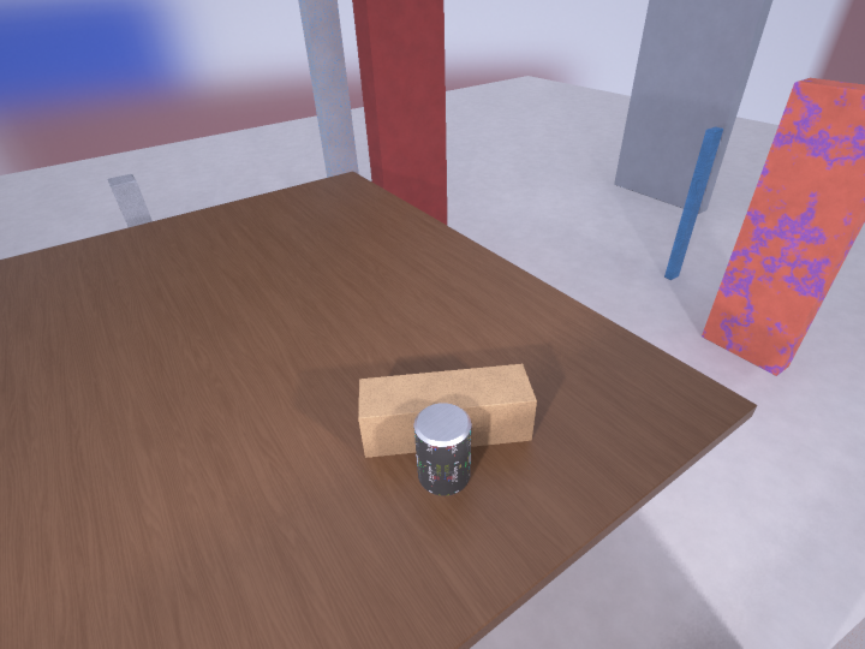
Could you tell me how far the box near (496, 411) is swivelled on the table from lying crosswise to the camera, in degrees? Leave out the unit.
6
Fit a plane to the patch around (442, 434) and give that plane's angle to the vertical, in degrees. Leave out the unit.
90
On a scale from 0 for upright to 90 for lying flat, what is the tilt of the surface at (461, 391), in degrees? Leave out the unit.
90
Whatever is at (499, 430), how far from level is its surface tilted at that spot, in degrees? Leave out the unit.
90
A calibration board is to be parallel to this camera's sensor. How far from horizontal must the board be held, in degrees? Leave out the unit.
54
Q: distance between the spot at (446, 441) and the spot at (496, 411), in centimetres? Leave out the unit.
12
